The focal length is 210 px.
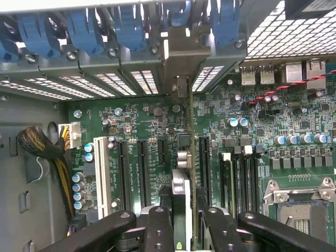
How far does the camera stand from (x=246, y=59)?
174 millimetres

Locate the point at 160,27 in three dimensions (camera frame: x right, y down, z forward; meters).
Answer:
(-0.003, -0.048, 0.099)

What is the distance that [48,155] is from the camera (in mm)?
152

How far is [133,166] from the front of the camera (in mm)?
212

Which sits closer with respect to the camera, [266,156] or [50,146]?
[50,146]

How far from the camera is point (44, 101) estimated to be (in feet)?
0.604

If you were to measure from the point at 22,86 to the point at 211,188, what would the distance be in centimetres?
18.1

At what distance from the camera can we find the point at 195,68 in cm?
11.8

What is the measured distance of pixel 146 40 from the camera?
0.098 meters

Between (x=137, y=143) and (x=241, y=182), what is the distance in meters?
0.111

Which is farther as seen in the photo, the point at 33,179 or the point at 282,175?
the point at 282,175

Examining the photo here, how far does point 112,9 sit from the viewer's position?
0.285ft

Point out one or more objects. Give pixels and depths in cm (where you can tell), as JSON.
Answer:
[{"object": "green motherboard", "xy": [137, 126], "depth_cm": 21.2}, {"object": "open CPU socket", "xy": [299, 209], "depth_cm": 20.7}, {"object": "gpu", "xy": [180, 156]}]

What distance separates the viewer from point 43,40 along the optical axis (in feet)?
0.290

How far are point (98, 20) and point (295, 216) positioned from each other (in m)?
0.242

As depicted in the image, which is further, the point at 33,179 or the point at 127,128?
the point at 127,128

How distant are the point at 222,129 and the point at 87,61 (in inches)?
5.85

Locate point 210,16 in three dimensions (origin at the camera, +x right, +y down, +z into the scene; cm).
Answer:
(1.9, -5.0, 9.1)
